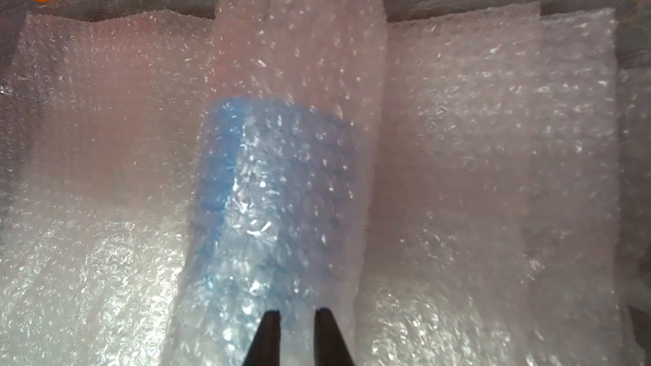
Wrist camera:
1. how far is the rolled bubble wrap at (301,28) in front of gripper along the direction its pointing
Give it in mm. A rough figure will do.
Around 81 mm.
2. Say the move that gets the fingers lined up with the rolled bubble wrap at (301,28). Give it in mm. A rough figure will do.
3 mm to the right and 68 mm up.
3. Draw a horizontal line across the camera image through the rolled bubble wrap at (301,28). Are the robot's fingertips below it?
Yes.
